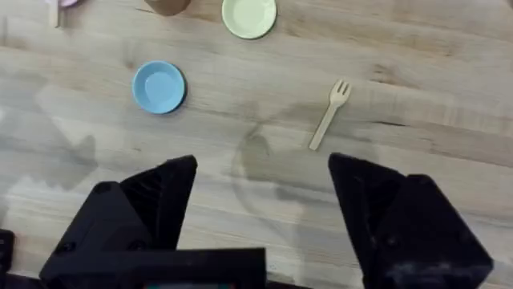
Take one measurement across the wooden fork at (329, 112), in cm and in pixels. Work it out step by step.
Physical size ≈ 11.4 cm
Edges: (311, 149), (345, 81)
Apparent size = √((345 − 311)² + (149 − 81)²) = 76 px
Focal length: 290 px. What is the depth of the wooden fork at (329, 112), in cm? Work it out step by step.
Depth = focal length × physical size ÷ apparent size = 290 × 11.4 ÷ 76 = 43.5 cm
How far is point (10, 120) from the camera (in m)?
0.46
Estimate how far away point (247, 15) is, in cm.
43.3
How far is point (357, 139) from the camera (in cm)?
44.5
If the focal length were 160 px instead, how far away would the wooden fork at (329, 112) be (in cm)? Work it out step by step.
Depth = focal length × physical size ÷ apparent size = 160 × 11.4 ÷ 76 = 24.0 cm
